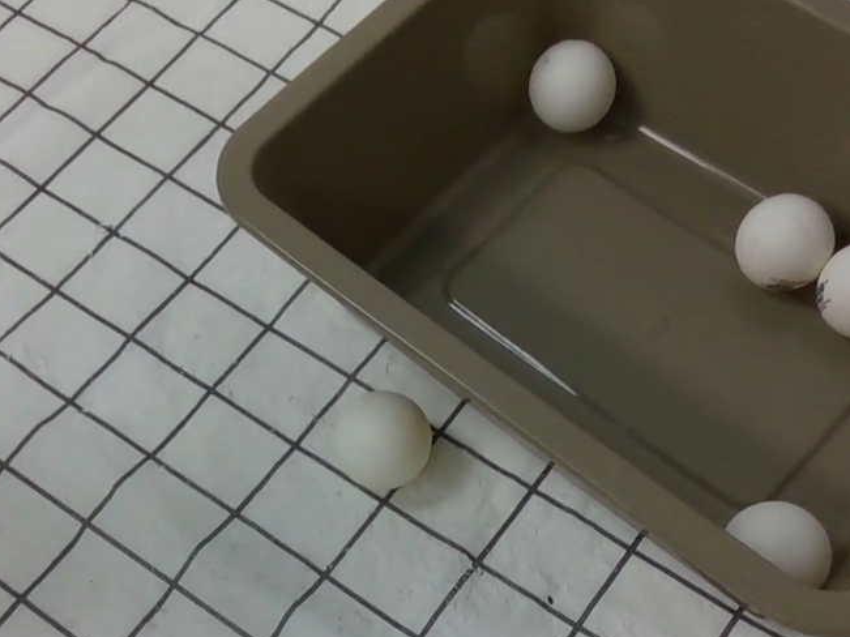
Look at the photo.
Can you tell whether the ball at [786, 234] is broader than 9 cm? No.
